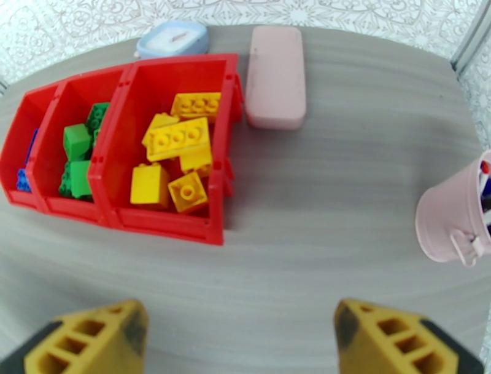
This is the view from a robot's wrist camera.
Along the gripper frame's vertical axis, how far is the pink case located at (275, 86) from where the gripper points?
up: 0.062 m
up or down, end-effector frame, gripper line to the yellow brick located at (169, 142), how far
up: 0.013 m
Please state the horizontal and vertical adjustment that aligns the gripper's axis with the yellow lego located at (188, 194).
left: 0.058 m; down: 0.037 m
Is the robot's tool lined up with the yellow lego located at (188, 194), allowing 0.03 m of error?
no
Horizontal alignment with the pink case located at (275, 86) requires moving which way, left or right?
right
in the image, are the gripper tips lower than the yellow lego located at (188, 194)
yes
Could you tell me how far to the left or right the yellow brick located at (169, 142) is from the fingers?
left: 0.075 m
